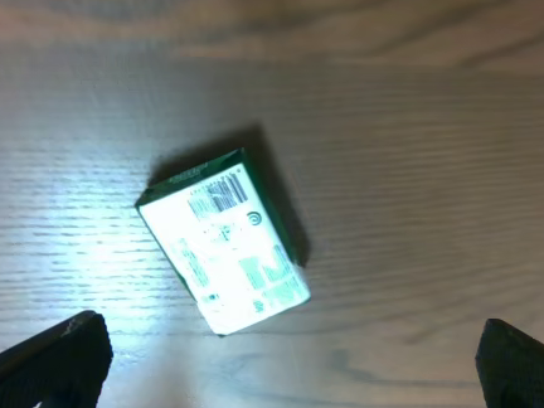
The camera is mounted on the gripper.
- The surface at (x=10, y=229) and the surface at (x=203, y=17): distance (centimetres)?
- About 14.5 cm
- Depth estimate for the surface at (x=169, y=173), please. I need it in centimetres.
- About 20.8 cm
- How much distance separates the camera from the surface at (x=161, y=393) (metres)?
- About 0.270 m
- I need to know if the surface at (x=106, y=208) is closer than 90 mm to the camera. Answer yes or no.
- No
